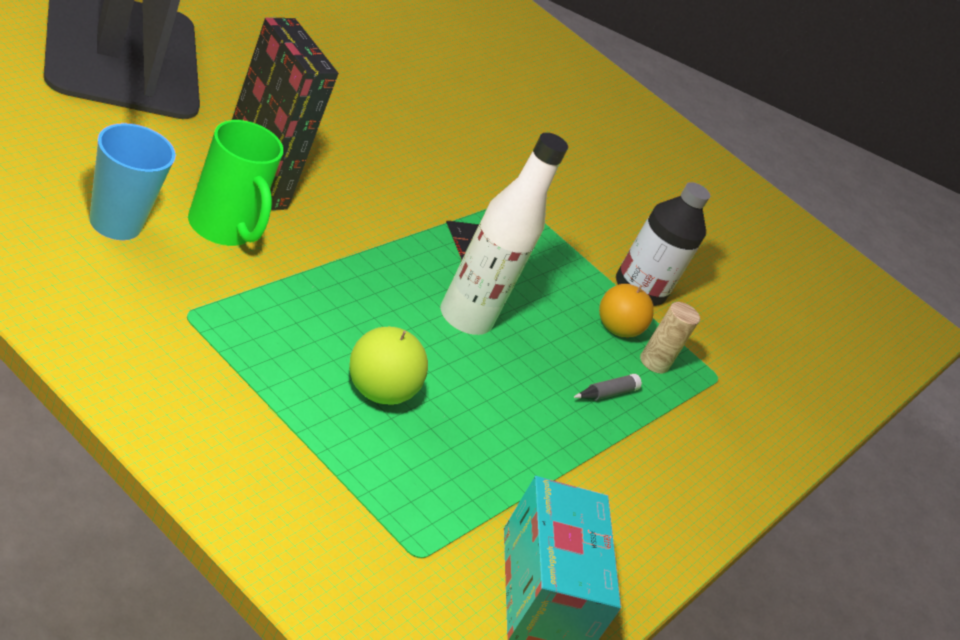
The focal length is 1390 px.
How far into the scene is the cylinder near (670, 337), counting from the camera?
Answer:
About 4.9 ft
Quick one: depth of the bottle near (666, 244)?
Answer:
About 5.1 ft
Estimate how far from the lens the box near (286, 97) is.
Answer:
About 4.6 ft
